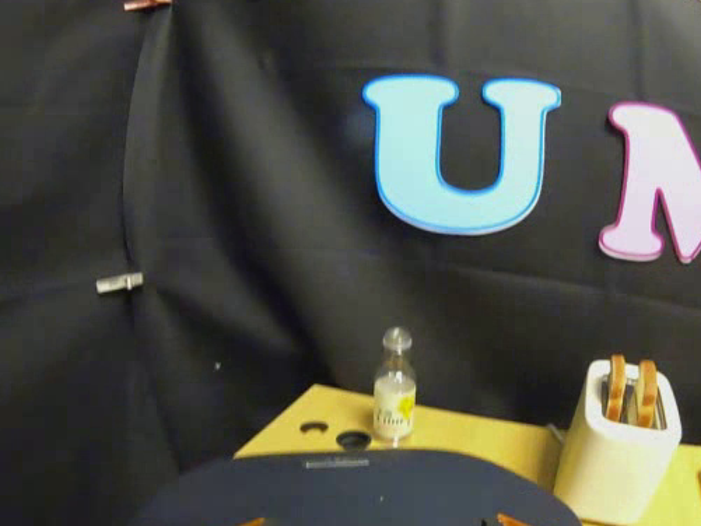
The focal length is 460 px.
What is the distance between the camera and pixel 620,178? About 62.2 centimetres
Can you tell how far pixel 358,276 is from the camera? About 78.4 centimetres
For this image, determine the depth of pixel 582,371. About 67.4 centimetres
